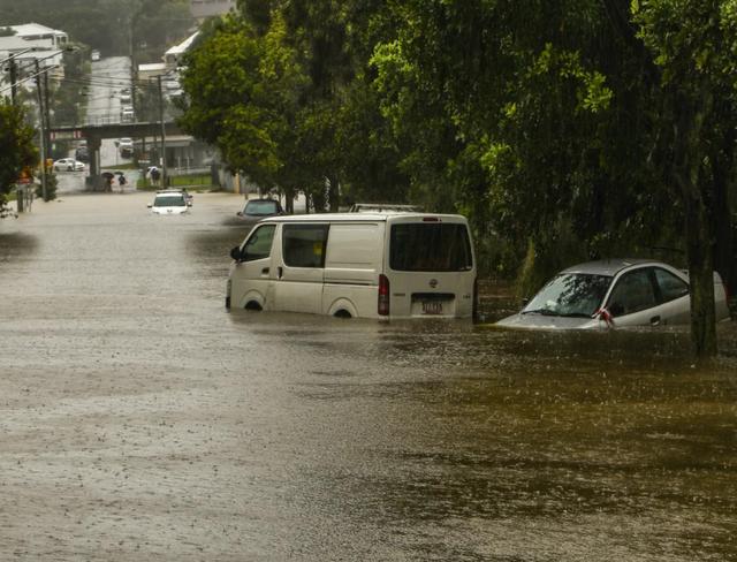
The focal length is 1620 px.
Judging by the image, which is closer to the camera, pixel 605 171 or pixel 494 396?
pixel 494 396

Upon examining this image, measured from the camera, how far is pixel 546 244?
26.3m

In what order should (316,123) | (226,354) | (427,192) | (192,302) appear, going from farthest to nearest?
(316,123), (427,192), (192,302), (226,354)

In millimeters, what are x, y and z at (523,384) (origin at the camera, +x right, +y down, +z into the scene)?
(1477, 983, 15445)

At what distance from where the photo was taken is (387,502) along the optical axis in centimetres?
980

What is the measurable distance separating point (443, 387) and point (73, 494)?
5795mm

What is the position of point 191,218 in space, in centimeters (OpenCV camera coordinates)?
(-849, -301, 7775)

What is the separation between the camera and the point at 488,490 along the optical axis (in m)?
10.2

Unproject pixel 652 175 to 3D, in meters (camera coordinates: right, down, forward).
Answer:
(3.58, -1.33, 20.44)

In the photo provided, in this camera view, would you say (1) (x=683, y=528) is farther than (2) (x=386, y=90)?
No

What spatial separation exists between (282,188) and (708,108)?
47884 millimetres

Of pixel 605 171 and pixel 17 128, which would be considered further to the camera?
pixel 17 128

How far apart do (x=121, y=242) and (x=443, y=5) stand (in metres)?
38.9

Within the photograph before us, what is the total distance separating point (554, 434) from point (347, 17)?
29035 millimetres

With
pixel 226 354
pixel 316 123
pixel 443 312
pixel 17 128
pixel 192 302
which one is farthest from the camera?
pixel 17 128

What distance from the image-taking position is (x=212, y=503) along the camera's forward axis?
9.80m

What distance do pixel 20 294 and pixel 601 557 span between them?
82.9ft

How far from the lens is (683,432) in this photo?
40.6 ft

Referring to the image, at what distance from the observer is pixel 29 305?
28922 millimetres

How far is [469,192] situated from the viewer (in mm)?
27703

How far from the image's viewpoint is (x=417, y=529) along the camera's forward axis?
9.09 m

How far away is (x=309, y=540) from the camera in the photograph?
8789 millimetres

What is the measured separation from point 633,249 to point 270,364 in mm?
8484
